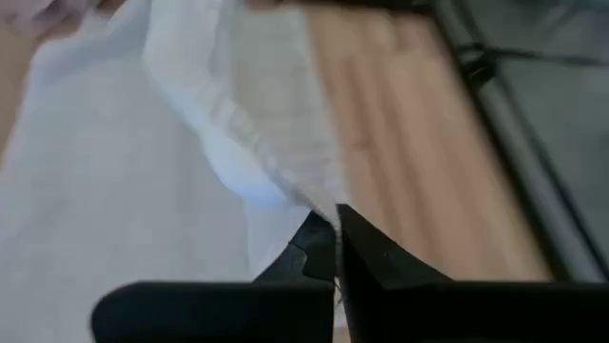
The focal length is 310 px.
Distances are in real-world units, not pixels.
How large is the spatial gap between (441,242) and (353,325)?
33.8cm

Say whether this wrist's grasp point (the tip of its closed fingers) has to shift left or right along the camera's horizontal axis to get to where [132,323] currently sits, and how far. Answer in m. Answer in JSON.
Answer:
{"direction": "left", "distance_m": 0.030}

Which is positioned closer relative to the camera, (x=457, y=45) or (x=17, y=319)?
(x=17, y=319)

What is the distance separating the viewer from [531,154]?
158.5 cm

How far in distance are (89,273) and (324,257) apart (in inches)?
12.15

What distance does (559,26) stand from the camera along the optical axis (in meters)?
2.33

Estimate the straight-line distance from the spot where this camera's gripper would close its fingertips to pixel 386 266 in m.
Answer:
0.04

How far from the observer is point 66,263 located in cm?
28.7

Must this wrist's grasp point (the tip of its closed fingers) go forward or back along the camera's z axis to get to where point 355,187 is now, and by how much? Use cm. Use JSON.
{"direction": "forward", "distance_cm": 28.1}

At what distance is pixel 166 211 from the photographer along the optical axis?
328mm

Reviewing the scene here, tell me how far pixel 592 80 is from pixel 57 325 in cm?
288.2

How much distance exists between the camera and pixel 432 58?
0.55 m

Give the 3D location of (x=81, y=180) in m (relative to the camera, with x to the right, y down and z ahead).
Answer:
(-0.238, 0.009, 0.326)

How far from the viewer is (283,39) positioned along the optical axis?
19.63 inches

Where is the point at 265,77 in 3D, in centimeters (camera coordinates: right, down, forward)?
(-5.7, -13.8, 45.0)

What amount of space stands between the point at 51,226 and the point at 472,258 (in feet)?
1.51

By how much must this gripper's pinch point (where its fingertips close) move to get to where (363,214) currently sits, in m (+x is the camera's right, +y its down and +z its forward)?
(0.060, 0.033, 0.264)

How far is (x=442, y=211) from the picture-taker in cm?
39.8

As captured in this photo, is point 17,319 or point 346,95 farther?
point 346,95

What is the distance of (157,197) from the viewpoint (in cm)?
33.4

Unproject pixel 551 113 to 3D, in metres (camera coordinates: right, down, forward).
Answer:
(1.444, -0.341, 1.787)

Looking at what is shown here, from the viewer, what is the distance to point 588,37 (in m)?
2.33

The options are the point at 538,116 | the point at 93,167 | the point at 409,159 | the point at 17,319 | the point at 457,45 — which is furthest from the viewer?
the point at 538,116

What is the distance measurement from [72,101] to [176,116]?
0.12 meters

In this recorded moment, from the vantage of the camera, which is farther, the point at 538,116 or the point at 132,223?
the point at 538,116

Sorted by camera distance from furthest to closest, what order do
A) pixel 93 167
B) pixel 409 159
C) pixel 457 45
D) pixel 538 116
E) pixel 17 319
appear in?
pixel 538 116, pixel 457 45, pixel 409 159, pixel 93 167, pixel 17 319

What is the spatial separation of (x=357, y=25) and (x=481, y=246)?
1.373 ft
